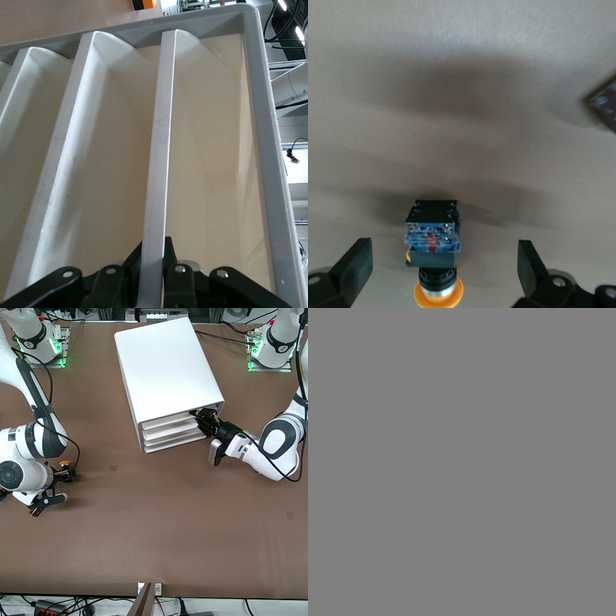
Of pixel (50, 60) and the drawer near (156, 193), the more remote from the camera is pixel (50, 60).
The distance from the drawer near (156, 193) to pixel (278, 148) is 7cm.
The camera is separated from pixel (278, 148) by 13cm.
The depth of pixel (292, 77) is 60cm.
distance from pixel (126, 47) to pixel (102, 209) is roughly 14cm
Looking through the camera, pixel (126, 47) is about 22cm away.
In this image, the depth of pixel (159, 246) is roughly 13cm.
